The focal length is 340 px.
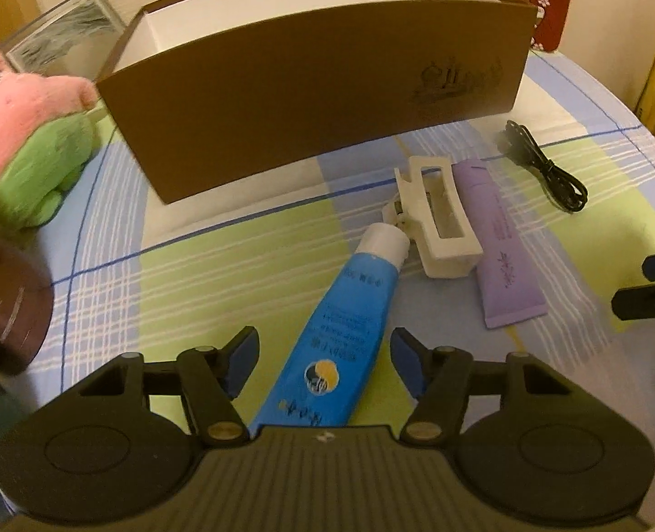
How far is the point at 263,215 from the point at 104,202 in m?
0.159

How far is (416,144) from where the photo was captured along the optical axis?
0.844 feet

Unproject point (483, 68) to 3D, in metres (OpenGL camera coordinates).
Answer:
(0.130, 0.161, -0.224)

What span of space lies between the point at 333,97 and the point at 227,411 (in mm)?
211

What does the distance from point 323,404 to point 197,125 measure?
0.602 ft

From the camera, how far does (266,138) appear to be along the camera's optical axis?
0.226 metres

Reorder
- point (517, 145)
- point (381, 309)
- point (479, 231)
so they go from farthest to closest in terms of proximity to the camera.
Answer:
point (517, 145) → point (479, 231) → point (381, 309)

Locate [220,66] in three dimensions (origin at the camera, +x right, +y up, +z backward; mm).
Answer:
(-63, 116, -167)

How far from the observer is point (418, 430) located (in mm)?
62

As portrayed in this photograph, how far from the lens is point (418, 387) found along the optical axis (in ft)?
0.326

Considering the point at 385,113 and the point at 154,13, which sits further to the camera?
the point at 154,13

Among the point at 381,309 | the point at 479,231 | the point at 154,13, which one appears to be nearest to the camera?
the point at 381,309

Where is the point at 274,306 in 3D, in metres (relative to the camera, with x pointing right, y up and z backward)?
(-0.031, -0.023, -0.195)

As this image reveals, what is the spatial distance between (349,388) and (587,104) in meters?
0.422

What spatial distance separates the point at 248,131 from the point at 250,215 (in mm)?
59

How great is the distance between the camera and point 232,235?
0.224 m

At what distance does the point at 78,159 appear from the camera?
26.1 centimetres

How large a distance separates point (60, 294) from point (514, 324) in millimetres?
324

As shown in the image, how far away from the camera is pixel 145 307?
200 mm

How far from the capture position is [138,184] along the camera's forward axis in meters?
0.261

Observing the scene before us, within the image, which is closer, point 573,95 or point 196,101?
point 196,101

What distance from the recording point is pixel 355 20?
0.167 metres

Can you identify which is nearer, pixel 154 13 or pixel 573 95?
pixel 154 13
